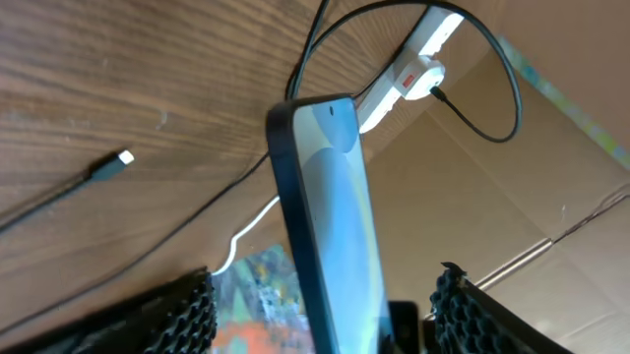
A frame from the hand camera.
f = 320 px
<question>In the wrist camera's image, what's the vertical gap between the phone near (313,141) and the gripper's pointing direction? Use a full sentence.</question>
<answer>The TCP, moving up or down in the tool frame to center on the phone near (313,141), needs to go 4.1 cm up.</answer>
<question>lateral delta fingertips to the white adapter near (414,74)
Use a full sentence.</question>
<answer>With respect to the gripper tips, the lateral displacement of the white adapter near (414,74) is 12.0 cm to the right.</answer>
<question>how far ahead along the gripper direction is the white adapter near (414,74)
Use a full sentence.</question>
<answer>For the fingertips to be even with the white adapter near (414,74), the arm must advance 33.3 cm.</answer>
<question>What is the distance between the camera and the phone near (313,141)? Use a full sentence.</question>
<answer>From where the picture was taken, the phone near (313,141) is about 9.2 cm away.</answer>
<question>Teleop check: in the wrist view, should I jog up or down to line up with the white adapter near (414,74), and how far? Use a full sentence.</question>
<answer>Seen from the wrist camera, the white adapter near (414,74) sits off the gripper axis vertically, at 1.5 cm up.</answer>
